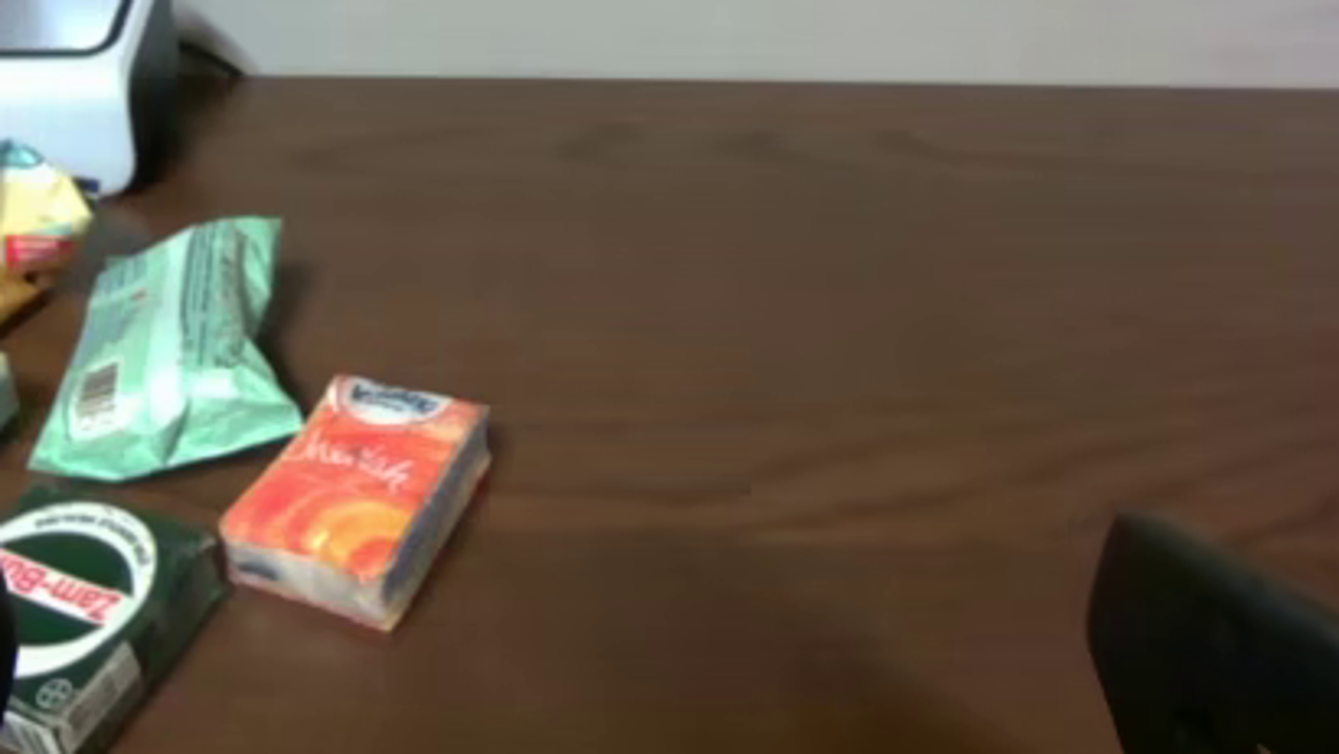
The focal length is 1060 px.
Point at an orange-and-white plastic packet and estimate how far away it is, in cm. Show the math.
Position in the image: (341, 520)
Edges: (294, 599), (413, 392)
Apparent span = sqrt((413 - 294)^2 + (599 - 392)^2) = 239 px
Real span: about 6.9 cm
Depth = focal length * real span / apparent span = 1060 * 6.9 / 239 = 30.6 cm
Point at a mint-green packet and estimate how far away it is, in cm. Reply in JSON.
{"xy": [174, 399], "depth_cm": 32.7}
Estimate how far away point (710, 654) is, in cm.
28.0
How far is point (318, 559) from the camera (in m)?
0.277
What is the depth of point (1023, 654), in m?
0.278
